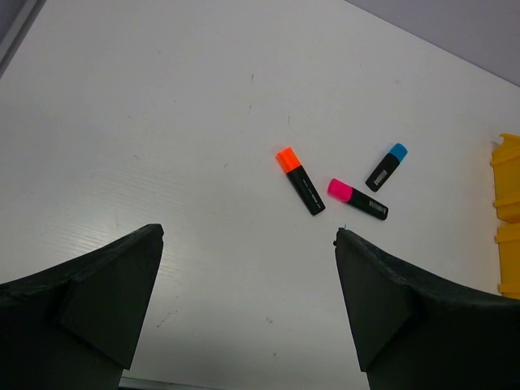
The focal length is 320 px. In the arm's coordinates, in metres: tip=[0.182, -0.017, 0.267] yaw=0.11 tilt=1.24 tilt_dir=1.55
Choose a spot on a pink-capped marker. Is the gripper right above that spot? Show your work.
Pink-capped marker: pixel (342, 191)
Going straight down, the gripper lands at: (181, 277)
Error right in the picture: about 0.221 m
Error up in the picture: about 0.130 m
Picture right, in the arm's axes = (cos(yaw), sin(yaw)) = (cos(0.11), sin(0.11)) = (0.994, 0.110)
Picture up, in the arm's axes = (-sin(yaw), cos(yaw)) = (-0.110, 0.994)
Move = error right * picture right + error up * picture up = 0.221 * (0.994, 0.110) + 0.130 * (-0.110, 0.994) = (0.205, 0.154) m
New position = tip + move = (0.182, -0.017) + (0.205, 0.154) = (0.387, 0.137) m
Distance to move = sqrt(0.205^2 + 0.154^2) = 0.256 m
Lined up (within 0.02 m)? 0.256 >= 0.02, so no
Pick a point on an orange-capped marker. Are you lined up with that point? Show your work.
Orange-capped marker: pixel (291, 166)
Going straight down, the gripper lands at: (181, 277)
Error right in the picture: about 0.138 m
Error up in the picture: about 0.158 m
Picture right, in the arm's axes = (cos(yaw), sin(yaw)) = (cos(0.11), sin(0.11)) = (0.994, 0.110)
Picture up, in the arm's axes = (-sin(yaw), cos(yaw)) = (-0.110, 0.994)
Move = error right * picture right + error up * picture up = 0.138 * (0.994, 0.110) + 0.158 * (-0.110, 0.994) = (0.120, 0.172) m
New position = tip + move = (0.182, -0.017) + (0.120, 0.172) = (0.302, 0.155) m
Distance to move = sqrt(0.120^2 + 0.172^2) = 0.210 m
Lined up (within 0.02 m)? 0.210 >= 0.02, so no
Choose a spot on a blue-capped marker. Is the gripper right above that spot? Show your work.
Blue-capped marker: pixel (388, 164)
Going straight down, the gripper lands at: (181, 277)
Error right in the picture: about 0.315 m
Error up in the picture: about 0.189 m
Picture right, in the arm's axes = (cos(yaw), sin(yaw)) = (cos(0.11), sin(0.11)) = (0.994, 0.110)
Picture up, in the arm's axes = (-sin(yaw), cos(yaw)) = (-0.110, 0.994)
Move = error right * picture right + error up * picture up = 0.315 * (0.994, 0.110) + 0.189 * (-0.110, 0.994) = (0.292, 0.223) m
New position = tip + move = (0.182, -0.017) + (0.292, 0.223) = (0.474, 0.206) m
Distance to move = sqrt(0.292^2 + 0.223^2) = 0.367 m
Lined up (within 0.02 m)? 0.367 >= 0.02, so no
